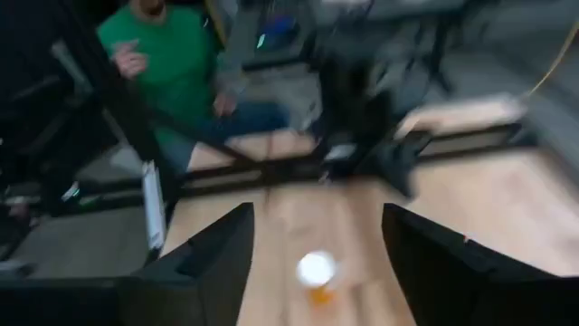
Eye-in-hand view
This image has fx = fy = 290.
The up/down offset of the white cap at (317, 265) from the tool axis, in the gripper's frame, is 206 mm down.
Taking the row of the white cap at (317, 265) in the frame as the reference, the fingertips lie above it.
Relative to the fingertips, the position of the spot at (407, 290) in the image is lower.
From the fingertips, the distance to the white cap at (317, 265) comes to 301 mm.
